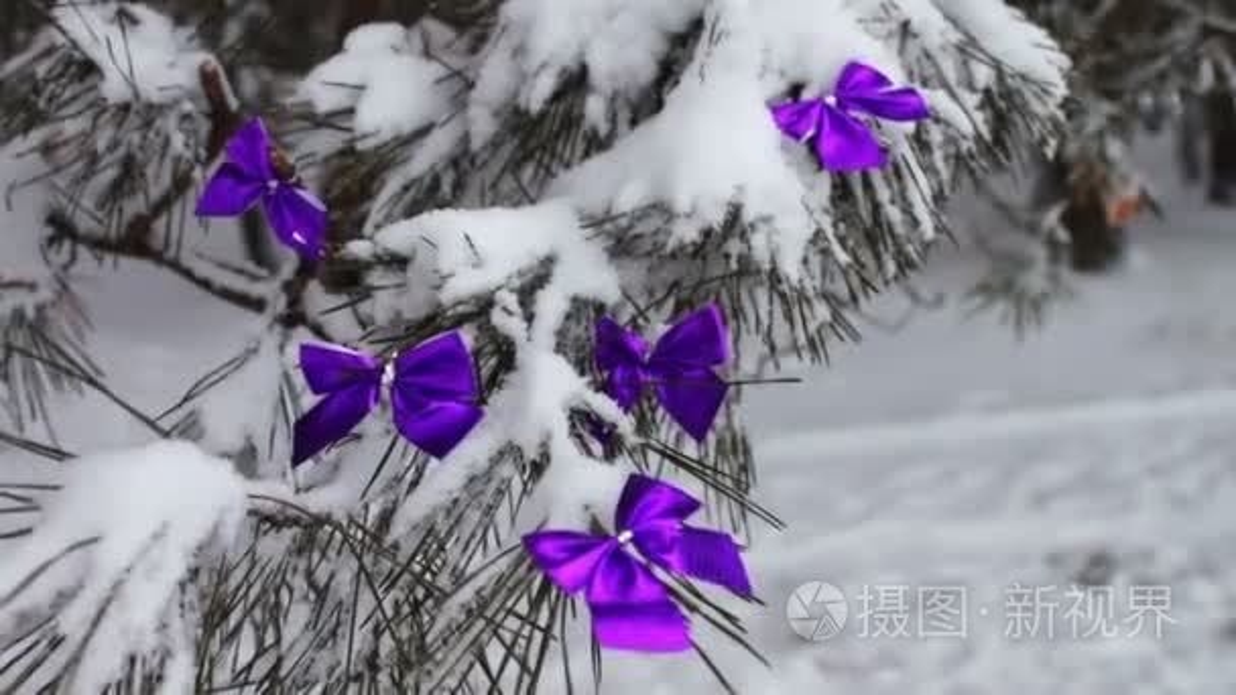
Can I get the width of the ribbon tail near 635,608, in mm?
Close to 33 millimeters.
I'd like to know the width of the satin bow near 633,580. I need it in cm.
I'd estimate 7.6 centimeters.
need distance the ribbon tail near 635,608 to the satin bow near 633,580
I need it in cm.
roughly 1.1 centimeters
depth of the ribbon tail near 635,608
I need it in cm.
Looks like 66.7 centimeters.
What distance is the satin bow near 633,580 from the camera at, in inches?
About 26.4 inches from the camera.
